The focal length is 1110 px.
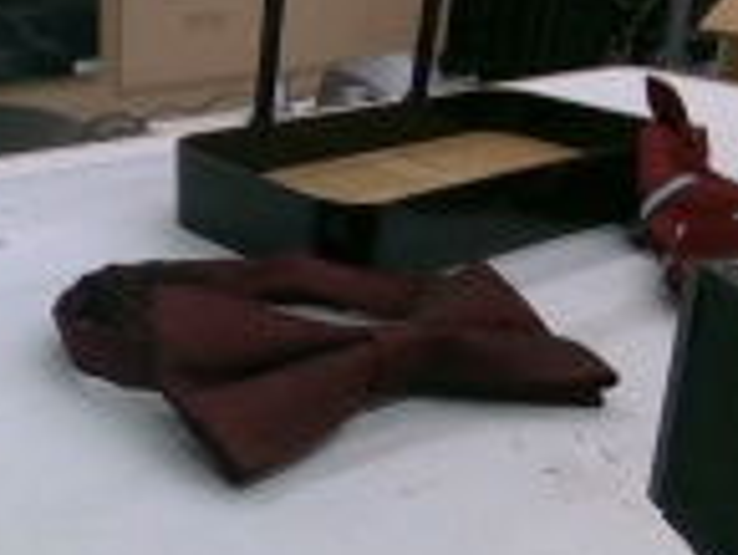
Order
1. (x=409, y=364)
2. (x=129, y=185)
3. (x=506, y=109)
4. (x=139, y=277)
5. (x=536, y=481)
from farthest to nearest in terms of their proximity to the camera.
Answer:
(x=506, y=109) → (x=129, y=185) → (x=139, y=277) → (x=409, y=364) → (x=536, y=481)

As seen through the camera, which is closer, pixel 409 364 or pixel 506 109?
pixel 409 364

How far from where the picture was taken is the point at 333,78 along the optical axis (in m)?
2.706

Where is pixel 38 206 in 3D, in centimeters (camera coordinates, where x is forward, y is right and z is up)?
(41.3, -12.7, 2.8)

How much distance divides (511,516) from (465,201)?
0.499 ft

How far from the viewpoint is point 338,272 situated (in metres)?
0.336

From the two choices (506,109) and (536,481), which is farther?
(506,109)

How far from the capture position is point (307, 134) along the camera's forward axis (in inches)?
18.08

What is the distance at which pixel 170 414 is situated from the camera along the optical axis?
27.6 centimetres

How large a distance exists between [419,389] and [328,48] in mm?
3112

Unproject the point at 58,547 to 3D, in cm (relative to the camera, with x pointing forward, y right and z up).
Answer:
(21.8, -6.3, -5.5)

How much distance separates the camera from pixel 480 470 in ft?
0.884

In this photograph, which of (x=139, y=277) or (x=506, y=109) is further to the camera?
(x=506, y=109)

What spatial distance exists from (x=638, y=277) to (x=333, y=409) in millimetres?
166

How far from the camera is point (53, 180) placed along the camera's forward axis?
17.57 inches

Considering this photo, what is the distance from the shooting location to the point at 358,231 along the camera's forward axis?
0.356 metres

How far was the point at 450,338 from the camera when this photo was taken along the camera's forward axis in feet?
0.965

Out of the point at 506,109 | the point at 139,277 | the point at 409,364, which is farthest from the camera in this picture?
the point at 506,109

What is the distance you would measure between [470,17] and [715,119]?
2656mm

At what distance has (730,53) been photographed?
230.2cm

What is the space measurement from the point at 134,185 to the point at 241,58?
9.222 ft

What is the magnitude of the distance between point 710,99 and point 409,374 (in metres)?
0.453

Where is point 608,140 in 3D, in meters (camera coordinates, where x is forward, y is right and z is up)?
(0.510, 0.098, 0.059)
